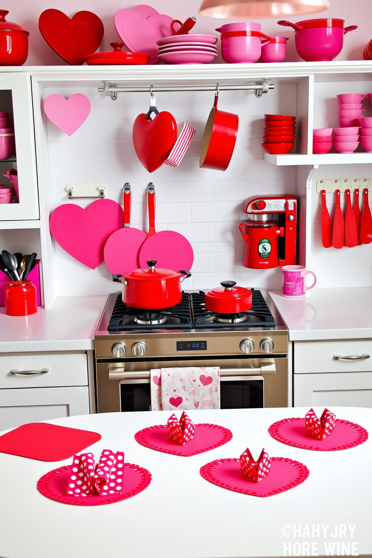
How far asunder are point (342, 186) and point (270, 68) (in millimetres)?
739

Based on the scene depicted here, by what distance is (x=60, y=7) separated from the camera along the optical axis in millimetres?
2611

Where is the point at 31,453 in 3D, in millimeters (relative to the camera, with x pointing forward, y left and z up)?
(1382, 384, -435)

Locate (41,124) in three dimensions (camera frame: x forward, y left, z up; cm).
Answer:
(257, 67, 71)

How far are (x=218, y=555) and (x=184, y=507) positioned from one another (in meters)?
0.16

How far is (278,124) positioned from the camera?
102 inches

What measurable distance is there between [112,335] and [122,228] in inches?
29.9

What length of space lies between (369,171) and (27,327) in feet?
6.04

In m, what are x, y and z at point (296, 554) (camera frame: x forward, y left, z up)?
(1.01, -0.20, -0.50)

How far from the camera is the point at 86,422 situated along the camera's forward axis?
1.53 m

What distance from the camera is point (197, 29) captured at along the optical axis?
2.66 m

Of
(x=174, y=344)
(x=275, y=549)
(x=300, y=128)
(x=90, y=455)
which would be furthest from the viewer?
(x=300, y=128)

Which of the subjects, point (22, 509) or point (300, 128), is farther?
point (300, 128)

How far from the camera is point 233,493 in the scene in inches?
47.3

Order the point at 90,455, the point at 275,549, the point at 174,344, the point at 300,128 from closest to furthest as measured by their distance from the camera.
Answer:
the point at 275,549
the point at 90,455
the point at 174,344
the point at 300,128

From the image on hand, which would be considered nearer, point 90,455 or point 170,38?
point 90,455

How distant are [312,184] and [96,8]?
53.0 inches

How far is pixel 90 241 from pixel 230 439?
1643mm

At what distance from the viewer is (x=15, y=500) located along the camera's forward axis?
1.19 meters

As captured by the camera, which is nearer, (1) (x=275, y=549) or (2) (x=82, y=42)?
(1) (x=275, y=549)

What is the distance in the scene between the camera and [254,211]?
277 centimetres

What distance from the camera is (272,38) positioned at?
96.5 inches

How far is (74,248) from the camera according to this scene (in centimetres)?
283
